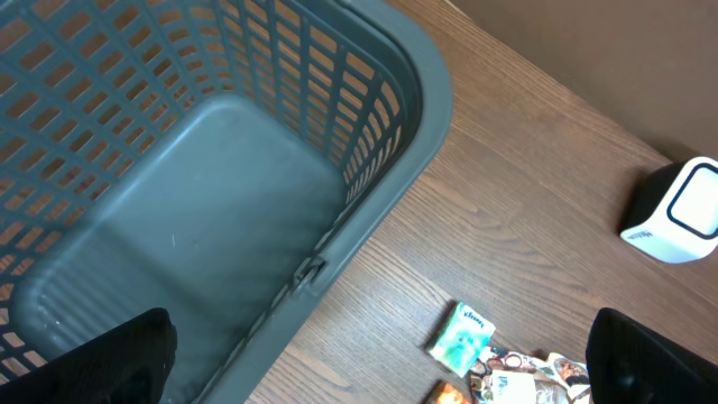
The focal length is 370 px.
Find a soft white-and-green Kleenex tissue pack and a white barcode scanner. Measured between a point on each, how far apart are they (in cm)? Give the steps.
Soft white-and-green Kleenex tissue pack: at (467, 330), depth: about 44.8 cm
White barcode scanner: at (671, 220), depth: about 46.2 cm
Gap in the image plane: about 29.9 cm
Depth gap = 46.2 - 44.8 = 1.4 cm
Total distance = sqrt(gap in the image plane^2 + depth gap^2) = sqrt(29.9^2 + 1.4^2) = 29.9 cm
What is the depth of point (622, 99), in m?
0.533
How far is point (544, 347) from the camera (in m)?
0.476
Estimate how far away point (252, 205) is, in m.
0.450
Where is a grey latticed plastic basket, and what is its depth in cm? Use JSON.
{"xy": [222, 127], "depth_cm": 46.5}
